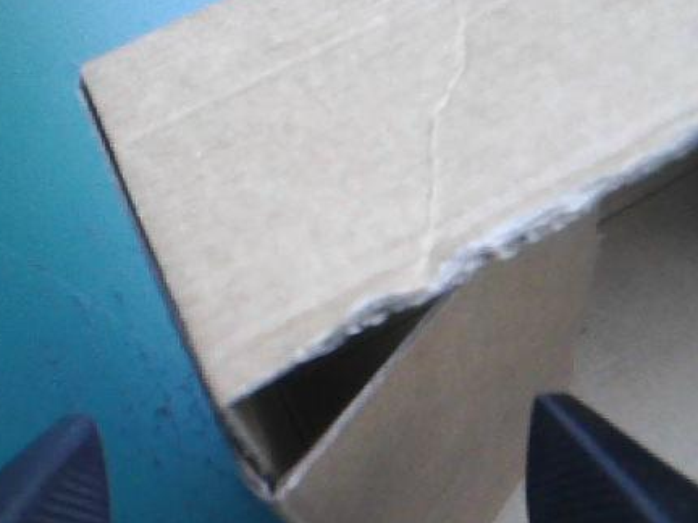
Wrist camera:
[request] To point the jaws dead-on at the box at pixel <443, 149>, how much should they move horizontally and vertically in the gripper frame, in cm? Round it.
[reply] Shift 2 cm to the right and 4 cm up.
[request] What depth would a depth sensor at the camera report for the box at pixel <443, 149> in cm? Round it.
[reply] Roughly 14 cm from the viewpoint.
